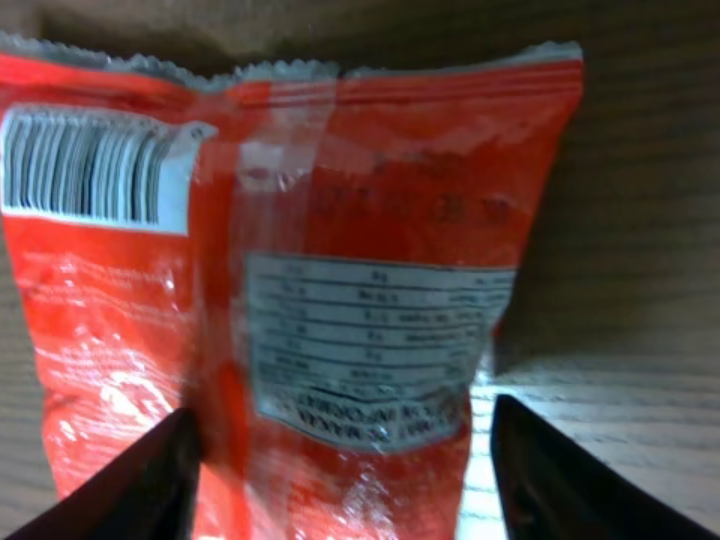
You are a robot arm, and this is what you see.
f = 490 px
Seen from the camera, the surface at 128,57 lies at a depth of 101 mm.
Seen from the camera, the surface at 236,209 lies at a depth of 73 mm.
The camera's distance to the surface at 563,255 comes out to 98 mm.
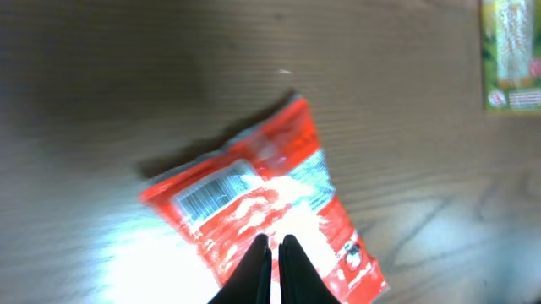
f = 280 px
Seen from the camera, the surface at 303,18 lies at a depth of 187 mm.
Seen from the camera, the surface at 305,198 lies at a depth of 186 mm.
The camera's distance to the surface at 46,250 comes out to 137 mm.
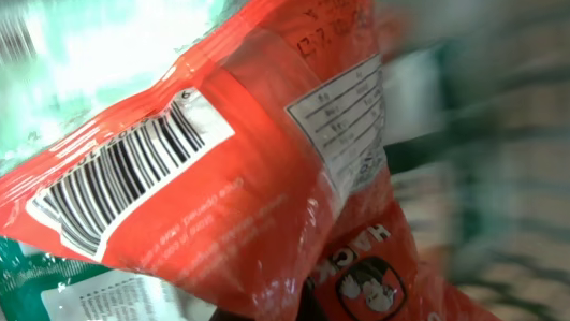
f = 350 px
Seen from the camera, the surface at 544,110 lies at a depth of 225 mm.
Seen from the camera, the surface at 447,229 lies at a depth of 234 mm.
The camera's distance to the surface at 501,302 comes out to 226 mm.
